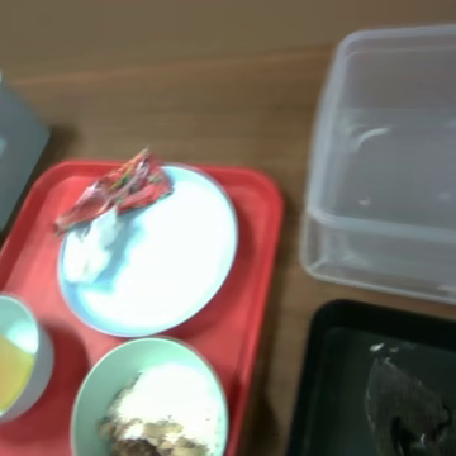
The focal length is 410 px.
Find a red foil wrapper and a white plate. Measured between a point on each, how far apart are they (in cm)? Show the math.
Red foil wrapper: at (132, 185), depth ≈ 43.3 cm
White plate: at (164, 276), depth ≈ 39.6 cm
Offset across the image ≈ 9.7 cm
Depth offset = 43.3 − 39.6 = 3.7 cm
Straight-line distance = √(offset across the image² + depth offset²) = √(9.7² + 3.7²) = 10.4 cm
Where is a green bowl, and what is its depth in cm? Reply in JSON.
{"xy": [141, 354], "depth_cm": 33.6}
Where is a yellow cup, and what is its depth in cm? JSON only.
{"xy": [0, 361], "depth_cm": 32.5}
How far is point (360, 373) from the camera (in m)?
0.306
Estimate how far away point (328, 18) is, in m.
0.458
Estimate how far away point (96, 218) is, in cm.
42.0
